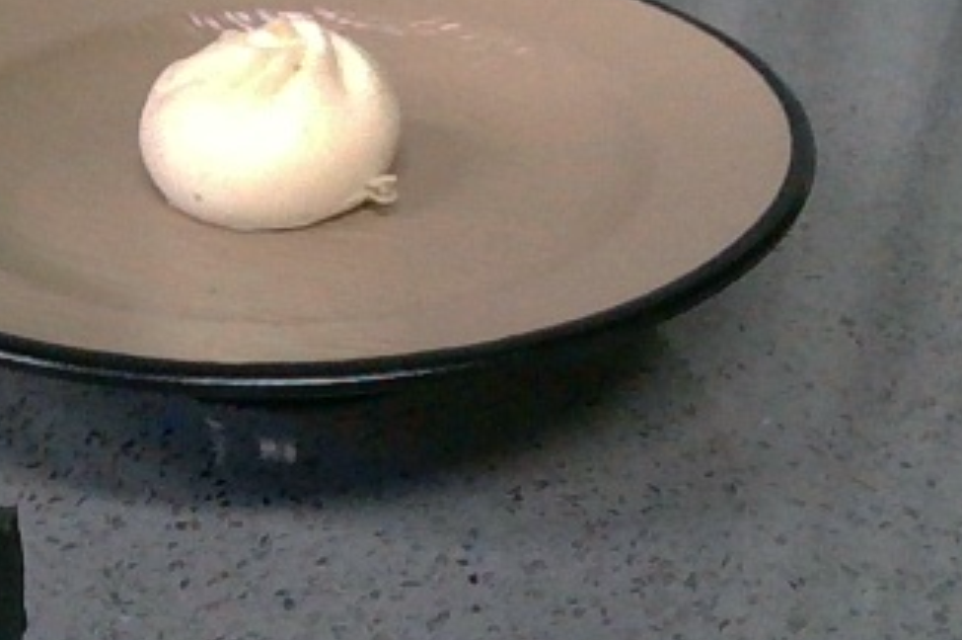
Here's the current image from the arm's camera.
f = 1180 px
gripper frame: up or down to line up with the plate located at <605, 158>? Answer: down
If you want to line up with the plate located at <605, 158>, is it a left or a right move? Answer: right
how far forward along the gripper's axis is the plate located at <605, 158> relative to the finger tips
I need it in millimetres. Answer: 177 millimetres
